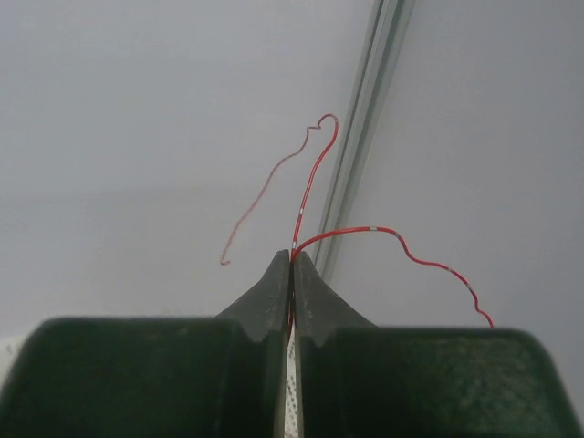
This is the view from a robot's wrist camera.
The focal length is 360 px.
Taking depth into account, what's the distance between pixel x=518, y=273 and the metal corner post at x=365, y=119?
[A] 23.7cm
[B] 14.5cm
[A]
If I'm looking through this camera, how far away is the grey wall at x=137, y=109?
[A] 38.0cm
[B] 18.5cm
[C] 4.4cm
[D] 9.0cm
[A]
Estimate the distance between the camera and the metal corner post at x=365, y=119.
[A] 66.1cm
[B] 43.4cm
[B]
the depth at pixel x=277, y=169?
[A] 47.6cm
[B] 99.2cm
[A]
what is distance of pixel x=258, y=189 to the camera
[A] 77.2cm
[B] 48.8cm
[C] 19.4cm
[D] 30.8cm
[B]
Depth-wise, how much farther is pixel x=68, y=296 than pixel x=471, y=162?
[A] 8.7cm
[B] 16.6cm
[B]
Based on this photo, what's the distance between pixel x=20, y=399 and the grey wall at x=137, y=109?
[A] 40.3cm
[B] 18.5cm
[A]
